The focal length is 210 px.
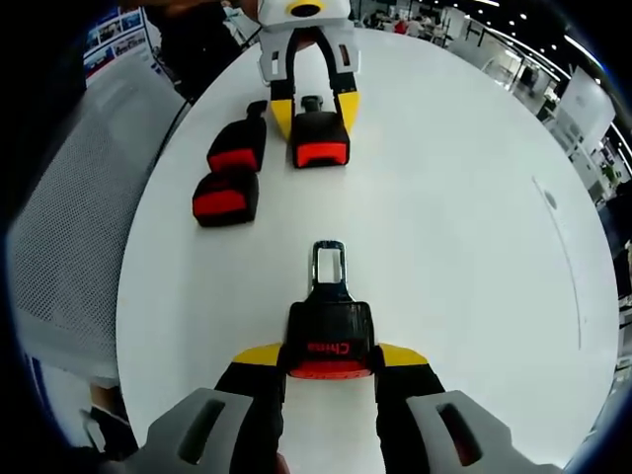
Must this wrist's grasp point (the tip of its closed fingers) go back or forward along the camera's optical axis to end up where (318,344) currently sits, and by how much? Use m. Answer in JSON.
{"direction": "back", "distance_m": 0.020}

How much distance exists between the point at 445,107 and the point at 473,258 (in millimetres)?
302

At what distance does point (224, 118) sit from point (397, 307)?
12.87 inches

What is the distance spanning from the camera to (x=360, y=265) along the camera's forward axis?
0.510 feet

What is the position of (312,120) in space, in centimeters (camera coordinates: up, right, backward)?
(12.5, -1.0, -18.5)

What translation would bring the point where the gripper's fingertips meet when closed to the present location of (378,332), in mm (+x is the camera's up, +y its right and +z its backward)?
(1, 35, -10)

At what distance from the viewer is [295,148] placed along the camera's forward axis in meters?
0.171

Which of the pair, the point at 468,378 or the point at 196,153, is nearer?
the point at 468,378

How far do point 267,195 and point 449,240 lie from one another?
170 millimetres

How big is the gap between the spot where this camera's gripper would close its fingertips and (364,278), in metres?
0.053

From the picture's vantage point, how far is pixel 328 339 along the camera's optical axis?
0.107m

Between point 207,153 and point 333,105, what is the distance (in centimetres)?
18.7

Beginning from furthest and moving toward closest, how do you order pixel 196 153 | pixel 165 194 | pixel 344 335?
1. pixel 196 153
2. pixel 165 194
3. pixel 344 335

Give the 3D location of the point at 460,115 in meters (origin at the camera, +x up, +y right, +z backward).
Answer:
(0.239, 0.252, -0.266)

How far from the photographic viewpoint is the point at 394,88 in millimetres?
287

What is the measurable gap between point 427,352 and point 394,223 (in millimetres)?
108

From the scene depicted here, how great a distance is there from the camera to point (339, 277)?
0.489ft

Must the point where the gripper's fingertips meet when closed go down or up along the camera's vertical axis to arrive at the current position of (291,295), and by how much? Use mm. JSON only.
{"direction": "up", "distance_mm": 26}

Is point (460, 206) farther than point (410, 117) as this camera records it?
No

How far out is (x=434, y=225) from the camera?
17.0 centimetres

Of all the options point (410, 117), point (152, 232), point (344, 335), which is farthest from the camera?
point (410, 117)

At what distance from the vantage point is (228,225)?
0.169m

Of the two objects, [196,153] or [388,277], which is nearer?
[388,277]

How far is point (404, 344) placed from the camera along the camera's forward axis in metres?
0.131

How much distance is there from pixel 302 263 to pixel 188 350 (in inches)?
4.69

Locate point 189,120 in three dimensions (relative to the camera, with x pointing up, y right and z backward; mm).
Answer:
(212, -227, -256)

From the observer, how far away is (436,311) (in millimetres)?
140
